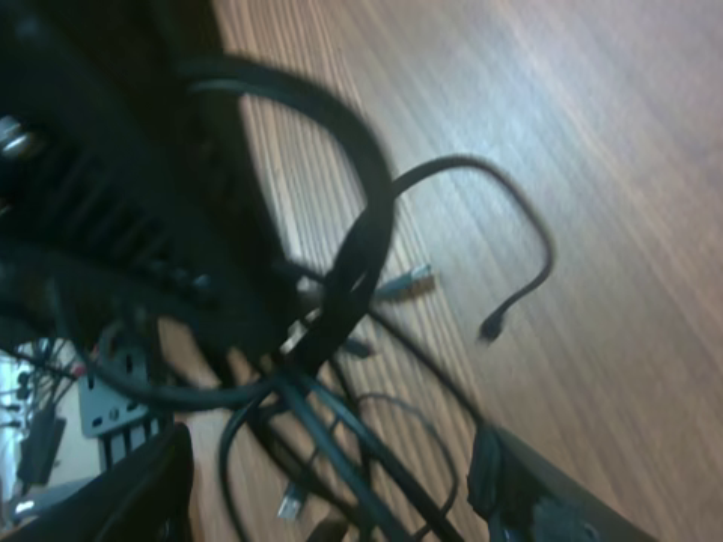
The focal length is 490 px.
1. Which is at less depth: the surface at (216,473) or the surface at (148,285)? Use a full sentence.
Weighing the surface at (216,473) against the surface at (148,285) for camera distance, the nearer is the surface at (148,285).
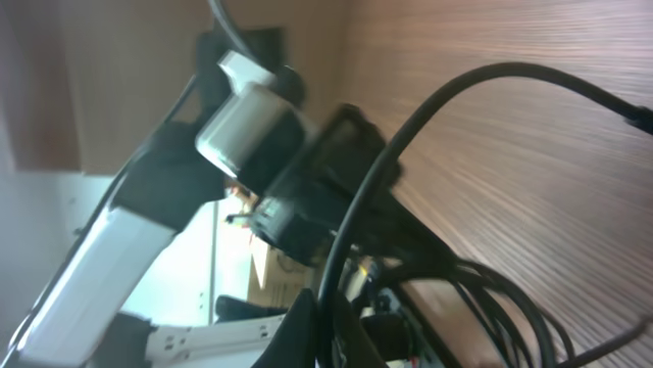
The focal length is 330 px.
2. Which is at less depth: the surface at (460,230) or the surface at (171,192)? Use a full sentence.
Weighing the surface at (460,230) against the surface at (171,192) for camera distance, the nearer is the surface at (171,192).
